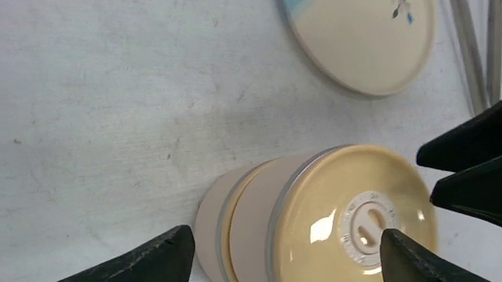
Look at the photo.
[request] Left/right offset of the lid at (360, 190) with respect to the end effector in cm? Round it.
[reply] right by 4 cm
[request] How far ahead, along the approach direction, is the lid at (360, 190) from the gripper fingers in cm? Round it.
[reply] about 5 cm
